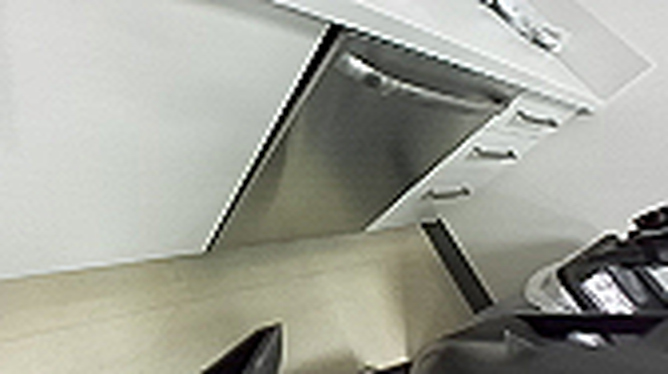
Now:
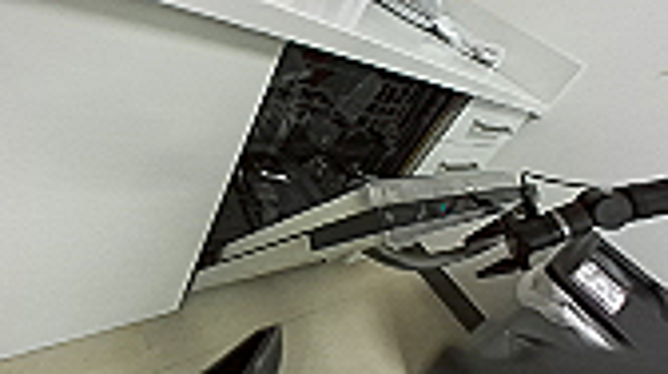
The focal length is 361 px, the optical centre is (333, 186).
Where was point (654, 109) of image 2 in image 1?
out of view
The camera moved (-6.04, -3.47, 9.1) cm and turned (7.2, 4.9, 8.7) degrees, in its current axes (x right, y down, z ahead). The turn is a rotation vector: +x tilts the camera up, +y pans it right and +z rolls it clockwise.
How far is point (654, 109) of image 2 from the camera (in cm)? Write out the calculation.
In image 1: out of view, so can't triangulate
Estimated depth ≈ 110.7 cm
